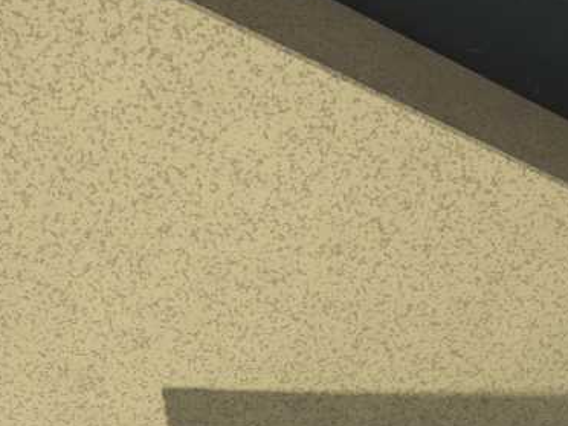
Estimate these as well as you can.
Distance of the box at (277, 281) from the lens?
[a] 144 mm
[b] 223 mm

[a] 144 mm

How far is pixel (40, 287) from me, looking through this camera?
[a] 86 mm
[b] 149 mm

[b] 149 mm

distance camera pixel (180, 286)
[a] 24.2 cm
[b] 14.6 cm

[b] 14.6 cm

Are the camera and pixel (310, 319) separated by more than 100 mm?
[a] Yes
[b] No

[a] Yes

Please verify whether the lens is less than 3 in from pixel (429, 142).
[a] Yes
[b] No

[b] No

